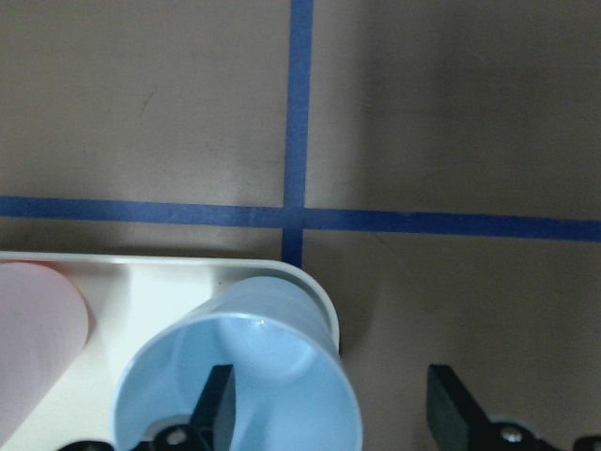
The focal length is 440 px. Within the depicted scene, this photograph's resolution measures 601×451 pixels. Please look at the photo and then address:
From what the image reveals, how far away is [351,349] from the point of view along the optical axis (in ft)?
0.706

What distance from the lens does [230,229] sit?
20.8cm

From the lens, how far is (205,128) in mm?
200

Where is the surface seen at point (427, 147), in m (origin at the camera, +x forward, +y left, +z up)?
(0.199, -0.057, 0.036)

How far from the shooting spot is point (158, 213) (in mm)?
207

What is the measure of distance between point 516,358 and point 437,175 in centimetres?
9.9

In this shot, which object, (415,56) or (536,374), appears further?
(536,374)

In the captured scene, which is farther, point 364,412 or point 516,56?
point 364,412

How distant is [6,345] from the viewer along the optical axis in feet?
0.486

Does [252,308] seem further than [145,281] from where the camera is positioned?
No

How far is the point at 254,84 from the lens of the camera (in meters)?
0.197

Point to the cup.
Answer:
(238, 375)

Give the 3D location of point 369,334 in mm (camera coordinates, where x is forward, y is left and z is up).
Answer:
(213, -33, -52)

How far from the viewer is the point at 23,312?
0.541ft

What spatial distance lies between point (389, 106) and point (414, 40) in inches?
1.18

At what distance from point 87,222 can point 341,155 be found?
4.92 inches

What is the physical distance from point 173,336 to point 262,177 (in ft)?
0.267

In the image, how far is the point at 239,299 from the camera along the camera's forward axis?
0.157 metres
